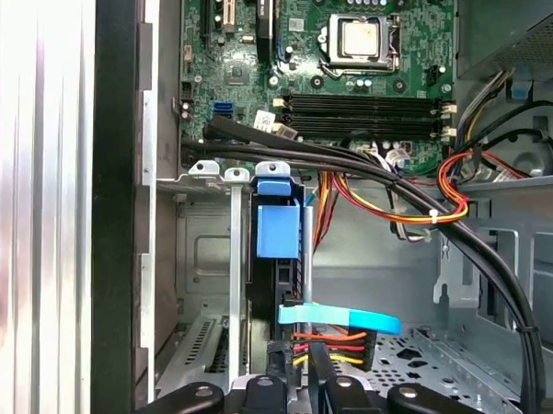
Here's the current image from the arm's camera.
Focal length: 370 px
**Question:** Tell me how far into the scene point (530, 74) sits, measured from the camera.
**Answer:** 332 mm

**Question:** Find the distance between point (220, 189) and point (294, 88).
**Answer:** 131 mm

**Question:** Depth ordering question: point (27, 35) in front of point (220, 189) relative to the camera? Yes or no?
**Answer:** no

**Question:** Distance to point (82, 120) exceeds distance to point (131, 64) by how much?
**Answer:** 170 mm

**Question:** What distance separates point (294, 88) from the camera?
**Answer:** 326 mm

